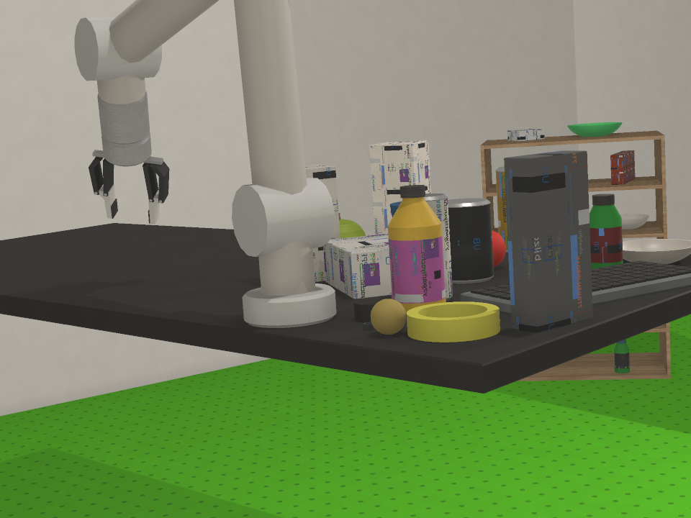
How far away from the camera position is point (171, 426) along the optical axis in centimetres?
339.2

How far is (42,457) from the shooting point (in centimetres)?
317.5

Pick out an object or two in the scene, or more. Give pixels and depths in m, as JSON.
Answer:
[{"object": "bottle", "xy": [416, 251], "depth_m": 1.373}]

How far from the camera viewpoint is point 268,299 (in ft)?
4.475

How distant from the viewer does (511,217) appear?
125.4 centimetres

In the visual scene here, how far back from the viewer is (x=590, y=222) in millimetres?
1587

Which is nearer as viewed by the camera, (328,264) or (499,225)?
(328,264)

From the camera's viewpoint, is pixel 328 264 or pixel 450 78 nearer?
pixel 328 264

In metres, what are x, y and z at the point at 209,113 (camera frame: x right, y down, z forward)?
(-0.462, -0.497, 3.955)

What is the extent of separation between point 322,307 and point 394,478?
1523mm

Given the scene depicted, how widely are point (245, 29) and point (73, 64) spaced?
96.94 inches

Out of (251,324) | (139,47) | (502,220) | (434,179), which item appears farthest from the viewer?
(434,179)

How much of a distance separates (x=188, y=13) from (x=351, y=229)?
1.492ft

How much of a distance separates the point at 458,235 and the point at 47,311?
599mm

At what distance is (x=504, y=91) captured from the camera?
469.1 cm

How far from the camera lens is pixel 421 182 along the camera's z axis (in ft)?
5.934

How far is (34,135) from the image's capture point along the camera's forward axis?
3.619 m

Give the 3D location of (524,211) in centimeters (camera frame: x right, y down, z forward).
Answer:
(19.1, -5.1, 123.7)
